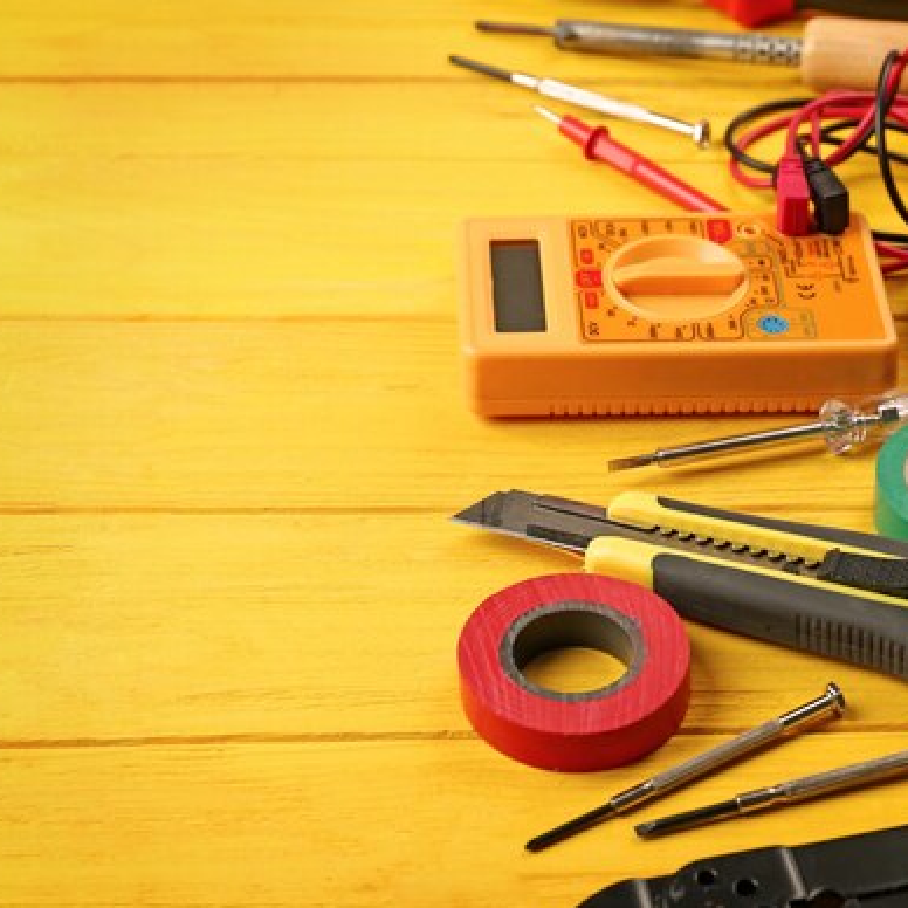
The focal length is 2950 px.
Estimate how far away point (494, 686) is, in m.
0.744
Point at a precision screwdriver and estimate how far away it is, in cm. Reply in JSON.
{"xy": [899, 410], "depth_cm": 84.1}
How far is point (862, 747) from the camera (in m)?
0.752
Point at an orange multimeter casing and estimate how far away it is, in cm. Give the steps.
Pixel: (670, 317)
Edges: (464, 312), (890, 317)
Apparent span = √((890 - 464)² + (317 - 312)²) = 426 px
Actual span ≈ 12.3 cm
Distance = focal length × actual span / apparent span = 2950 × 12.3 / 426 = 85.2 cm
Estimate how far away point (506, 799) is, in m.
0.736
